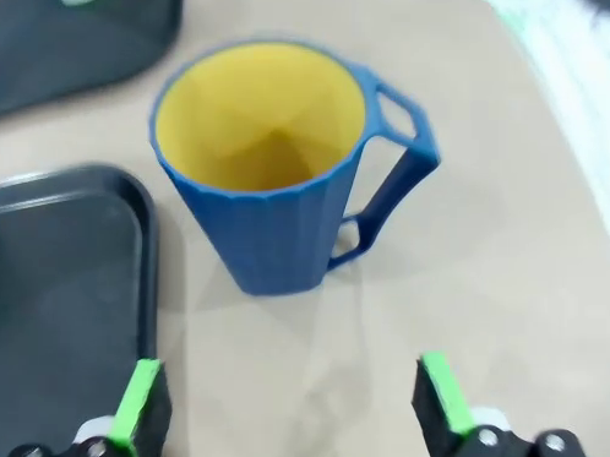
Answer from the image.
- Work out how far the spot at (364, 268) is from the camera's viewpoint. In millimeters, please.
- ~248 mm
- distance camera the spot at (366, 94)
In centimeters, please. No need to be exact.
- ~15 cm
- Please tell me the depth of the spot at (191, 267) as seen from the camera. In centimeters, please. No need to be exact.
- ~25 cm
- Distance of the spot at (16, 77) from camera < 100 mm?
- No
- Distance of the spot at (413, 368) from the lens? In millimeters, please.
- ~220 mm
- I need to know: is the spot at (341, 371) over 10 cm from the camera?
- Yes
